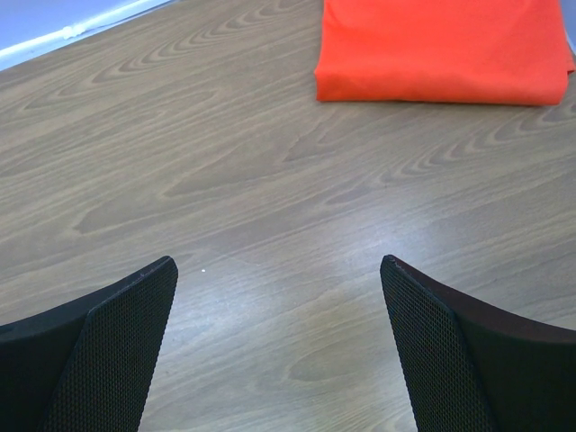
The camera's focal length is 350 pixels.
Operator: Compute the norm of the vector from the point at (208,165) to the point at (232,326). Report lengths in centimeters. Number only.
Robot: 16.8
Operator: I'm wondering how far the point at (379,189) is from the point at (179,410). Report lengths in centimeters. Number only.
Robot: 28.5
Operator: Roughly how far is the point at (30,231) from the point at (294,264) in the actual scene? Report lengths in centimeters. Number only.
Robot: 29.9
Operator: How far away does the point at (232,326) sit from the point where this was shot? Report lengths in centimeters. Number only.
Robot: 33.9
Operator: Camera distance of the point at (30,231)? Report lengths in centimeters. Number only.
Robot: 38.8
Operator: What distance is the point at (379,189) from the camera at? Report lengths in centimeters. Number only.
Robot: 34.8
